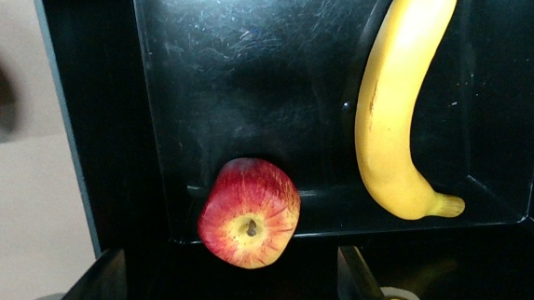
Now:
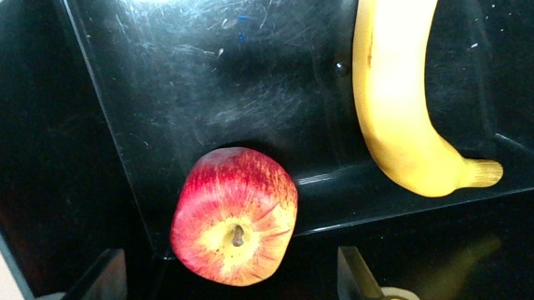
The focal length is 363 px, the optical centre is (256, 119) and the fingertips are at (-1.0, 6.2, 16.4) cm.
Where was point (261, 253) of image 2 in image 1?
[269, 244]
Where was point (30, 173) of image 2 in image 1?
[107, 157]
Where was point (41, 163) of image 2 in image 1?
[113, 151]
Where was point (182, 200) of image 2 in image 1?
[213, 194]
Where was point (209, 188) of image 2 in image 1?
[236, 188]
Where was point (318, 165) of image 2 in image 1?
[316, 181]
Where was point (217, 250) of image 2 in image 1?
[234, 237]
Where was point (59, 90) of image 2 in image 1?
[127, 94]
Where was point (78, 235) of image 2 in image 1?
[128, 210]
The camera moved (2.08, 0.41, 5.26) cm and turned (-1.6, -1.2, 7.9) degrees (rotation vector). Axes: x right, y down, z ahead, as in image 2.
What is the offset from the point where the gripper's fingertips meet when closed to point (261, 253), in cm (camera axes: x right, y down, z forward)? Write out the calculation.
Match in image 1: (269, 244)
Lens distortion: small
Without the rotation = (269, 244) rotated by (1.6, 1.2, -7.9) degrees = (293, 230)
Shift in x = 293 - 261 = 32 px
Pixels from centre = 293 - 256 = 37 px
Depth = (focal length * move right - pixels from centre * move ahead) / shift = (363 * 2.08 - 37 * 5.26) / 32 = (755.04 - 194.62) / 32 = 560.42 / 32 = 17.5 cm
Right of the camera = (x - centre x) * depth / focal length = (261 - 256) * 17.5 / 363 = 0.2 cm
Down from the camera = (y - centre y) * depth / focal length = (253 - 119) * 17.5 / 363 = 6.5 cm
Offset = (right, down, depth) - fingertips = (0.2, 6.5, 17.5) - (-1.0, 6.2, 16.4) = (1.2, 0.3, 1.1) cm
Is that point where the fingertips would close? maybe
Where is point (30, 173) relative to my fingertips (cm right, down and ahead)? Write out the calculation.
Match in image 1: (107, 157)
Lens distortion: small
Without the rotation = (107, 157) rotated by (1.6, 1.2, -7.9) degrees = (122, 166)
Shift in x = 122 - 30 = 92 px
Pixels from centre = 122 - 256 = -134 px
Depth = (focal length * move right - pixels from centre * move ahead) / shift = (363 * 2.08 - (-134) * 5.26) / 92 = (755.04 - (-704.84)) / 92 = 1459.88 / 92 = 15.9 cm
Right of the camera = (x - centre x) * depth / focal length = (30 - 256) * 15.9 / 363 = -9.9 cm
Down from the camera = (y - centre y) * depth / focal length = (173 - 119) * 15.9 / 363 = 2.4 cm
Offset = (right, down, depth) - fingertips = (-9.9, 2.4, 15.9) - (-1.0, 6.2, 16.4) = (-8.9, -3.8, -0.5) cm
Is that point where the fingertips would close? no
